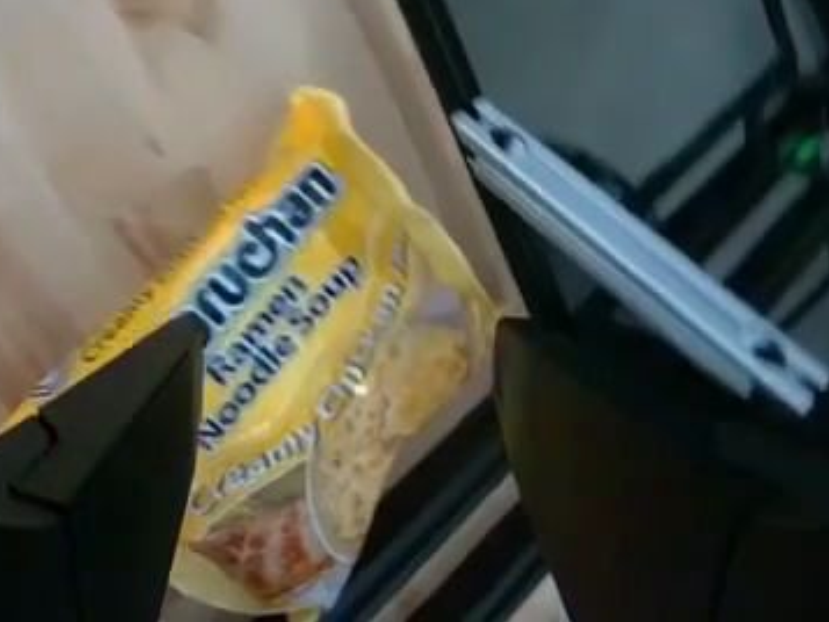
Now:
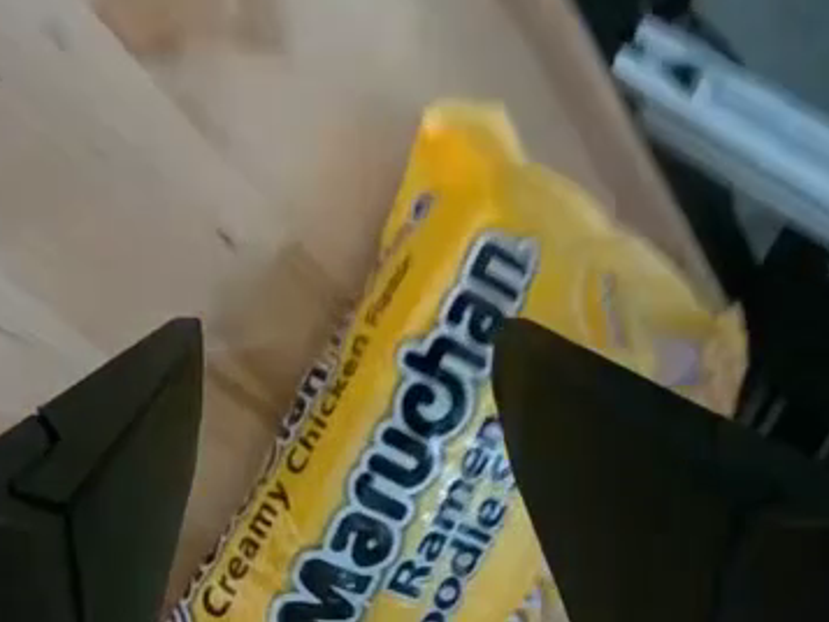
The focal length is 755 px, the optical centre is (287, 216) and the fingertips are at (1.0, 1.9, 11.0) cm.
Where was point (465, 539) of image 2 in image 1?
[263, 358]
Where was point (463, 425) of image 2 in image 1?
[273, 276]
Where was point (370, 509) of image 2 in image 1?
[202, 312]
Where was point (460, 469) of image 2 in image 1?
[266, 306]
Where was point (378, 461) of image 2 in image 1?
[214, 282]
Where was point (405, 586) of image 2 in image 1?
[216, 373]
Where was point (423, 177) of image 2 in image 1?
[288, 132]
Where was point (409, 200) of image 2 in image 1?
[278, 145]
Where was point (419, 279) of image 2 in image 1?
[267, 183]
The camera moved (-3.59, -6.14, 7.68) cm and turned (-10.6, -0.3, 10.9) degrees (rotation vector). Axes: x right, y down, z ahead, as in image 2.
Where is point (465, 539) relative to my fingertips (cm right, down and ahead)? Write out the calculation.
In image 1: (263, 358)
Lens distortion: small
With the camera's turn undone = (263, 358) rotated by (10.6, 0.3, -10.9) degrees = (281, 219)
Shift in y = 219 - 539 = -320 px
Pixels from centre = 219 - 216 = 3 px
Depth = (focal length * move down - pixels from centre * move ahead) / shift = (755 * (-6.14) - 3 * 7.68) / (-320) = (-4635.7 - 23.04) / (-320) = -4658.74 / (-320) = 14.6 cm
Right of the camera = (x - centre x) * depth / focal length = (465 - 287) * 14.6 / 755 = 3.4 cm
Down from the camera = (y - centre y) * depth / focal length = (539 - 216) * 14.6 / 755 = 6.2 cm
Offset = (right, down, depth) - fingertips = (3.4, 6.2, 14.6) - (1.0, 1.9, 11.0) = (2.4, 4.3, 3.6) cm
If I closed now, would that point be between the fingertips? no
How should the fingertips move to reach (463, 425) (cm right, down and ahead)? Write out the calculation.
In image 1: (273, 276)
Lens distortion: small
With the camera's turn undone = (273, 276) rotated by (10.6, 0.3, -10.9) degrees = (275, 138)
Shift in y = 138 - 425 = -287 px
Pixels from centre = 138 - 216 = -78 px
Depth = (focal length * move down - pixels from centre * move ahead) / shift = (755 * (-6.14) - (-78) * 7.68) / (-287) = (-4635.7 - (-599.04)) / (-287) = -4036.66 / (-287) = 14.1 cm
Right of the camera = (x - centre x) * depth / focal length = (463 - 287) * 14.1 / 755 = 3.3 cm
Down from the camera = (y - centre y) * depth / focal length = (425 - 216) * 14.1 / 755 = 3.9 cm
Offset = (right, down, depth) - fingertips = (3.3, 3.9, 14.1) - (1.0, 1.9, 11.0) = (2.3, 2.0, 3.1) cm
If I closed now, would that point be between the fingertips? no
